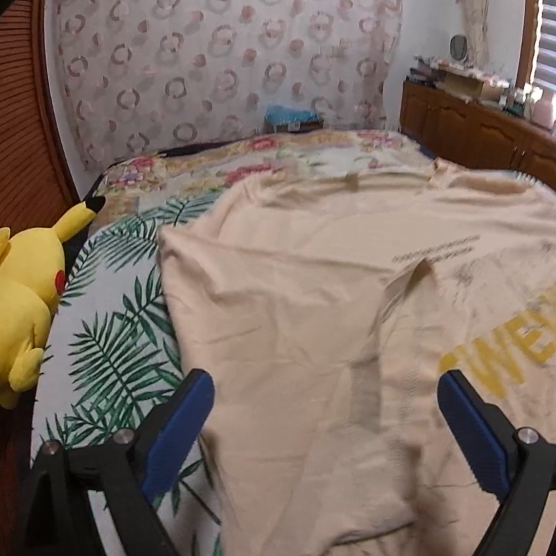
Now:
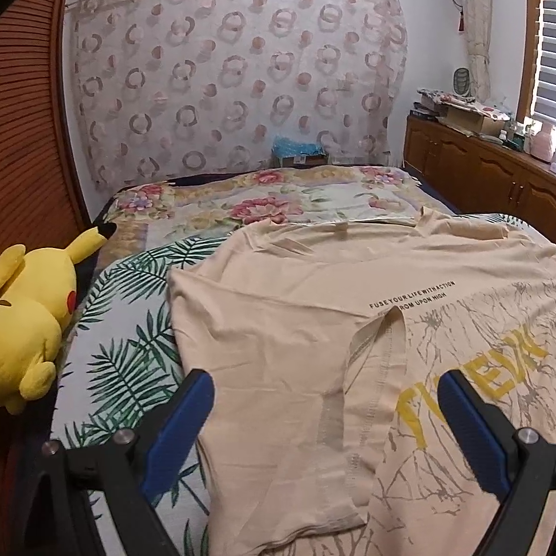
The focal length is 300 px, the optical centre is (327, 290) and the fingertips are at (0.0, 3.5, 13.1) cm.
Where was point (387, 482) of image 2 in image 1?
[435, 468]
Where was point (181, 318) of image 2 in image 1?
[174, 282]
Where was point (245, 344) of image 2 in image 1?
[253, 307]
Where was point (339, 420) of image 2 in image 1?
[375, 394]
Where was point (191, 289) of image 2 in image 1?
[185, 247]
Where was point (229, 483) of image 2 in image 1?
[244, 484]
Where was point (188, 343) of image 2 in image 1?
[183, 310]
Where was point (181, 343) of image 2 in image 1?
[174, 311]
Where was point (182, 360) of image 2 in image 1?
[175, 331]
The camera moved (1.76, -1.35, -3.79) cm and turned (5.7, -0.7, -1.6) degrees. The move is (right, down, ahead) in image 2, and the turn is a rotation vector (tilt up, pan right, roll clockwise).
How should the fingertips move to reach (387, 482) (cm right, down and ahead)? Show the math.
Match in image 1: (435, 468)
Lens distortion: too large to triangulate
Depth ≈ 15.3 cm
Right of the camera ≈ 3.7 cm
Down from the camera ≈ 11.7 cm
From the fingertips = (right, down, depth) - fingertips = (3.7, 11.7, 15.3) - (0.0, 3.5, 13.1) = (3.7, 8.2, 2.2) cm
If I closed now, would that point be between the fingertips? no
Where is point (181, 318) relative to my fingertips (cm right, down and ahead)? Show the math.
Match in image 1: (174, 282)
Lens distortion: too large to triangulate
Depth ≈ 22.5 cm
Right of the camera ≈ -12.0 cm
Down from the camera ≈ 2.3 cm
From the fingertips = (right, down, depth) - fingertips = (-12.0, 2.3, 22.5) - (0.0, 3.5, 13.1) = (-12.0, -1.2, 9.4) cm
If I closed now, would that point be between the fingertips? no
